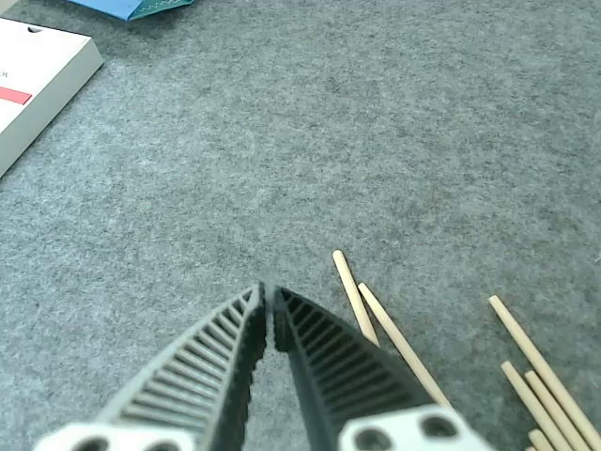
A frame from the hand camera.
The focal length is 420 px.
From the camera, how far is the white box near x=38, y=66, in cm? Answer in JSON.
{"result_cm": 30.3}
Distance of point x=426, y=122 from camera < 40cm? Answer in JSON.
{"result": true}
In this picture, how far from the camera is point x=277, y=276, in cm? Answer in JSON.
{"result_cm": 22.9}
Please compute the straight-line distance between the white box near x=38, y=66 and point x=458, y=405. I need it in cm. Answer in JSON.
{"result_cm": 34.1}
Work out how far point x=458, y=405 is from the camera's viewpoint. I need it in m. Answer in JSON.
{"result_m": 0.190}
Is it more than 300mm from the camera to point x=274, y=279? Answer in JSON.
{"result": false}
